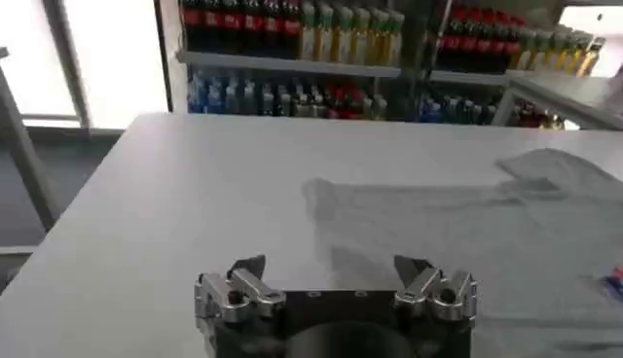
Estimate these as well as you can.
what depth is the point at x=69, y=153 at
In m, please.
Its depth is about 1.856 m.
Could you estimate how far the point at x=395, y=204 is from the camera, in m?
Maybe 0.405 m.
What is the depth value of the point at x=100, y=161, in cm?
The camera is 181.5 cm from the point at x=100, y=161.
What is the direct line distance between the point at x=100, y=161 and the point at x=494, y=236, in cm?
It's about 203.1 cm.
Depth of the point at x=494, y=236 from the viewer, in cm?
About 37.3 cm from the camera.
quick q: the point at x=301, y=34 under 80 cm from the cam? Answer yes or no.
No.
